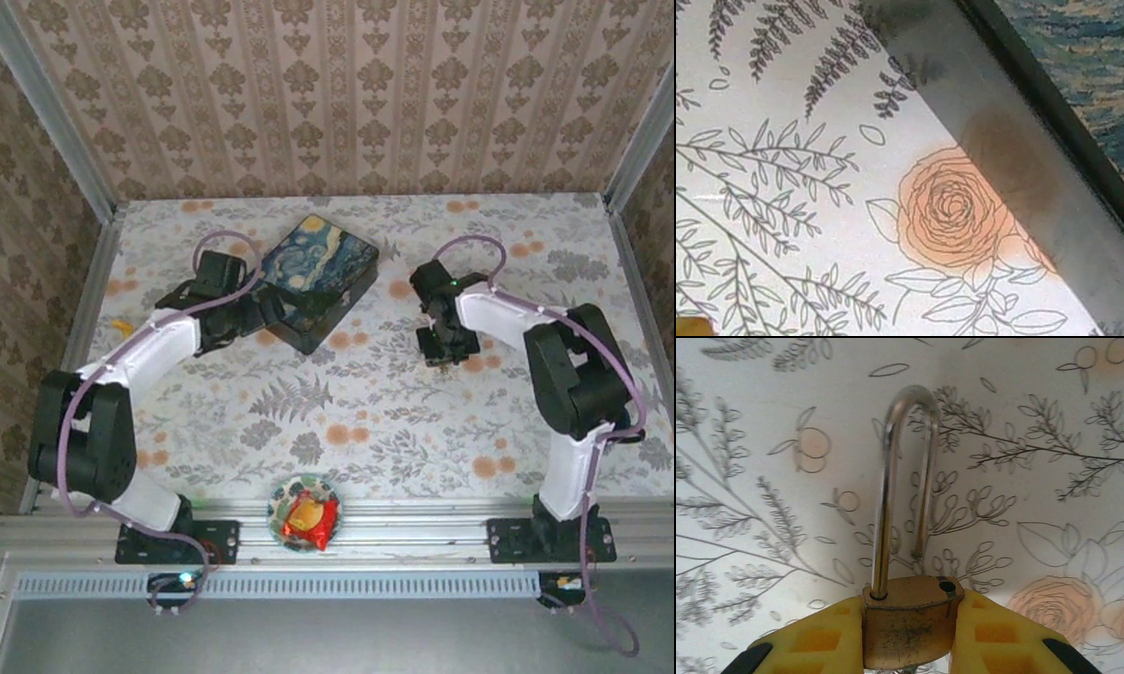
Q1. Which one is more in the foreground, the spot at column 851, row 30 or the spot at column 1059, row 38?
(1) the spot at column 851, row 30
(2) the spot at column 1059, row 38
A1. (2) the spot at column 1059, row 38

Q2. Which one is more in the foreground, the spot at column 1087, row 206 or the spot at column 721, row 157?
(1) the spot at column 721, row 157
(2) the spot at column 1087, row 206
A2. (2) the spot at column 1087, row 206

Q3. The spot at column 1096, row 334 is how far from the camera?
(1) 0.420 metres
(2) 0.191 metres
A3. (2) 0.191 metres

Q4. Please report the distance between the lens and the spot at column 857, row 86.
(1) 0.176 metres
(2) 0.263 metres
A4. (1) 0.176 metres

